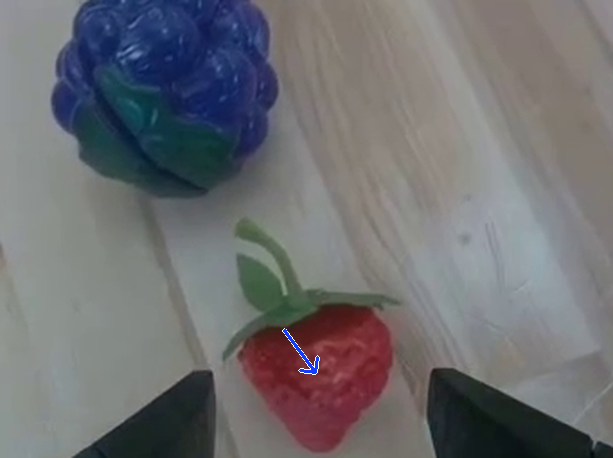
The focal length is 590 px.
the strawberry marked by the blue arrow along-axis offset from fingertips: 0.6 cm
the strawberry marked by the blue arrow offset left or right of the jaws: 0.1 cm to the left
